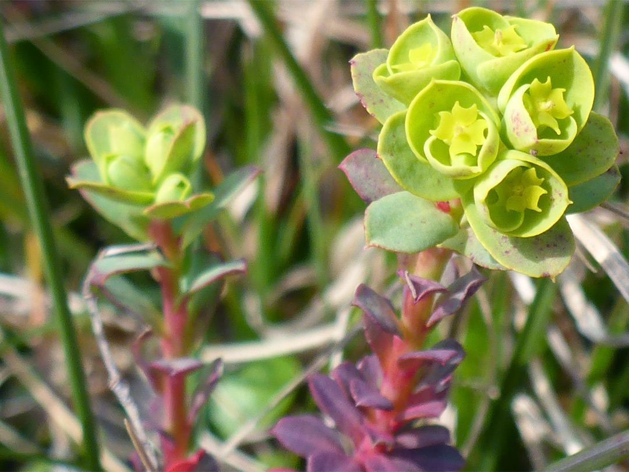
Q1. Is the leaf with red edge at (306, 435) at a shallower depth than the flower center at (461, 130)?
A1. Nope.

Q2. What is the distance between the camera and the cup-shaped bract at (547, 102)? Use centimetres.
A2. 10.0 cm.

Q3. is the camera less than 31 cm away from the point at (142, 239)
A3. Yep.

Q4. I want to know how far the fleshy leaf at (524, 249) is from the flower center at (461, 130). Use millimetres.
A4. 15 mm.

